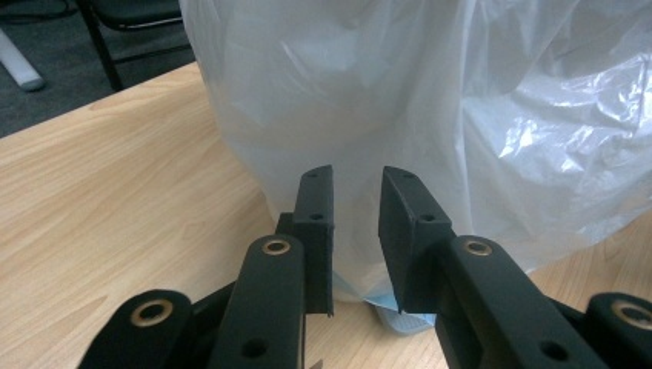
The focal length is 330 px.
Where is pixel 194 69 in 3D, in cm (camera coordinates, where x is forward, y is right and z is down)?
(39.5, -15.6, -13.7)

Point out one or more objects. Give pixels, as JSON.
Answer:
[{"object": "thin plastic bag", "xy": [431, 116]}]

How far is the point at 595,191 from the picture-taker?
0.090 m

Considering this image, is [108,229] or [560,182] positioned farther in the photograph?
[108,229]

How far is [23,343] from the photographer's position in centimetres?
20.9

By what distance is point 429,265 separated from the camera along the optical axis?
78mm

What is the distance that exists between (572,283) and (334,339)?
217mm

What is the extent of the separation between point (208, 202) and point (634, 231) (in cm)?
41.7

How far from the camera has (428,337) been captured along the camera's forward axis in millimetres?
244

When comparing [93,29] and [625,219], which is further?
[93,29]

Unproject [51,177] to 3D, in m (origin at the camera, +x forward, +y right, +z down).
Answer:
(0.283, -0.235, -0.006)

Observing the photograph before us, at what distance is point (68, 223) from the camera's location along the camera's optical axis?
26.0 cm

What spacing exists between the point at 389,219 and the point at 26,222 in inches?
11.82

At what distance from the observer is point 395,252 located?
0.087 meters

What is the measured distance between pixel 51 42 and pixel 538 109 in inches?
69.33

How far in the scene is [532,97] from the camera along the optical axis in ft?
0.267

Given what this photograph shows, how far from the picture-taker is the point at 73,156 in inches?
11.79

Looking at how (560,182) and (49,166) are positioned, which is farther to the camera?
(49,166)
